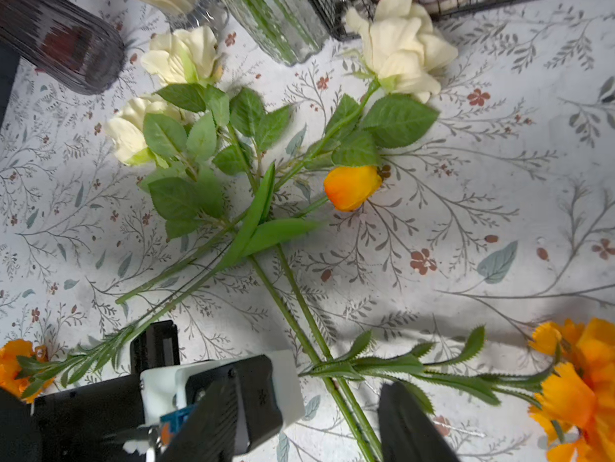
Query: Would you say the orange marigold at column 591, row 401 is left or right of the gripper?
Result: right
